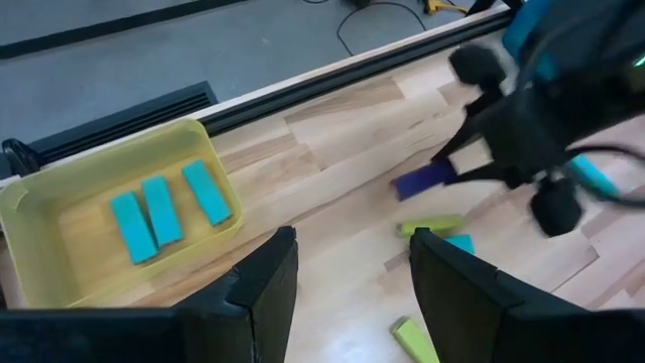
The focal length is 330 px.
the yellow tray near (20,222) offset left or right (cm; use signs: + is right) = -28.8
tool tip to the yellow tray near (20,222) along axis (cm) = 16.7
